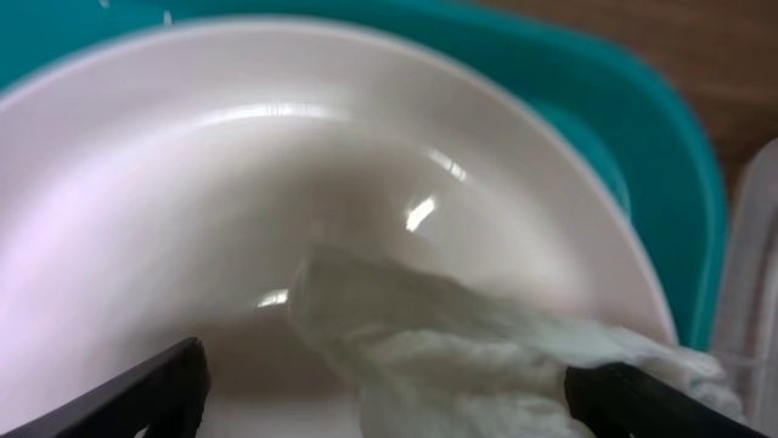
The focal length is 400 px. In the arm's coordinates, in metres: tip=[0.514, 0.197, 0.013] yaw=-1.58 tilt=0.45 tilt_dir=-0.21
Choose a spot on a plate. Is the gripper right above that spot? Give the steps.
Plate: pixel (223, 144)
Spot straight below the gripper: (383, 355)
Error right in the picture ~ -0.039 m
Error up in the picture ~ 0.052 m
Picture right, in the arm's axes = (cos(yaw), sin(yaw)) = (cos(-1.58), sin(-1.58)) = (-0.009, -1.000)
Picture up, in the arm's axes = (-sin(yaw), cos(yaw)) = (1.000, -0.009)
Move = error right * picture right + error up * picture up = -0.039 * (-0.009, -1.000) + 0.052 * (1.000, -0.009) = (0.052, 0.039) m
Target = tip + move = (0.514, 0.197) + (0.052, 0.039) = (0.566, 0.236) m
Length of the move = sqrt(0.052**2 + 0.039**2) = 0.065 m
Lined up (within 0.02 m)? 0.065 >= 0.02, so no
